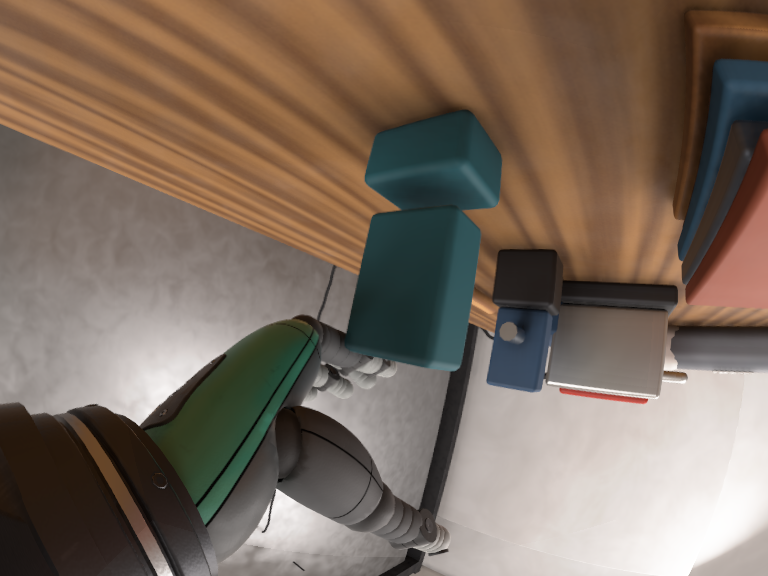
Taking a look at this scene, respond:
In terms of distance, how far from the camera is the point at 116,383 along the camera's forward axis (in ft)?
2.14

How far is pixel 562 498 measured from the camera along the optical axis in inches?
60.28

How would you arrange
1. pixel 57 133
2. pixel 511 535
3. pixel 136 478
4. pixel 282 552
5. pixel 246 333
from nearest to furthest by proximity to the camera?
pixel 136 478
pixel 57 133
pixel 246 333
pixel 282 552
pixel 511 535

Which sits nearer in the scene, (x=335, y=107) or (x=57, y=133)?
(x=335, y=107)

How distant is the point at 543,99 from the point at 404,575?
2386 mm

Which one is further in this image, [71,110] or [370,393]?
[370,393]

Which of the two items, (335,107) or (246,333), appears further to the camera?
(246,333)

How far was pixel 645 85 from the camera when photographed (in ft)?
0.30

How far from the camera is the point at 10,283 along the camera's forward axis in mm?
437

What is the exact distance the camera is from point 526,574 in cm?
166.0

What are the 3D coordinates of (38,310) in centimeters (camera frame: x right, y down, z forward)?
(-79.0, 5.1, 49.7)

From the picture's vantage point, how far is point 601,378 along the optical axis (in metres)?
0.32

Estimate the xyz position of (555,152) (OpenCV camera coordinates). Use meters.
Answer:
(0.090, -0.071, 0.156)

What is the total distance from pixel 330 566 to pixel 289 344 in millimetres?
1718

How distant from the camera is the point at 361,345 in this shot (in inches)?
5.94

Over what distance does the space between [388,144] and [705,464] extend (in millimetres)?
2183

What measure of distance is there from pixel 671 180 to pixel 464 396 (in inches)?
77.82

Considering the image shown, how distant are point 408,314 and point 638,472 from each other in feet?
6.77

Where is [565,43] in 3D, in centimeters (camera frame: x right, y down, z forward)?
(6.5, -8.8, 8.9)

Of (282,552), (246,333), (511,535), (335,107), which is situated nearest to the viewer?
(335,107)

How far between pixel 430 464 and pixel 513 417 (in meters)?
0.58

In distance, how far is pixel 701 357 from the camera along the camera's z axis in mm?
377

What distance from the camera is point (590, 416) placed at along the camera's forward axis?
1.59 metres
